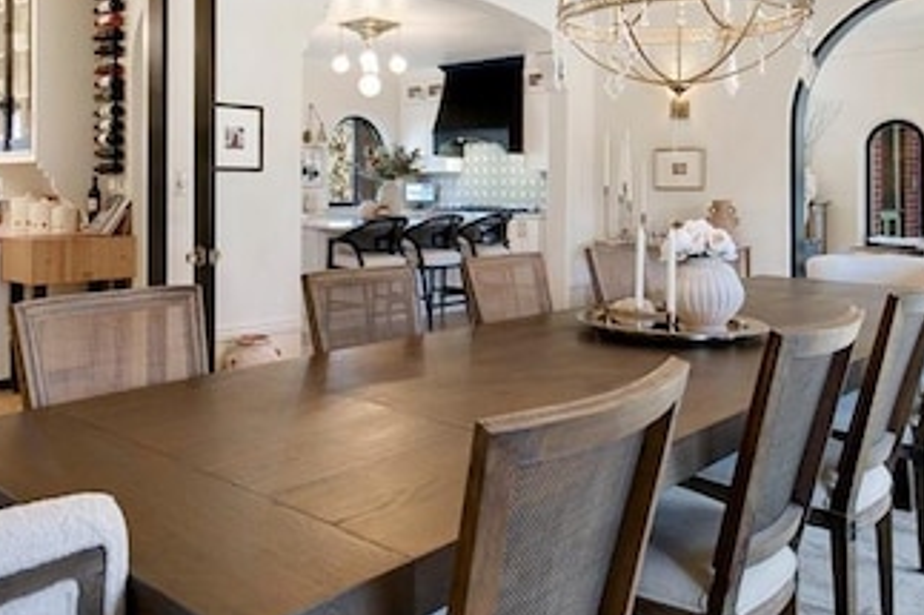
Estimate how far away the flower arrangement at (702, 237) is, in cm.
276.2
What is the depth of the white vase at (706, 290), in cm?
253.3
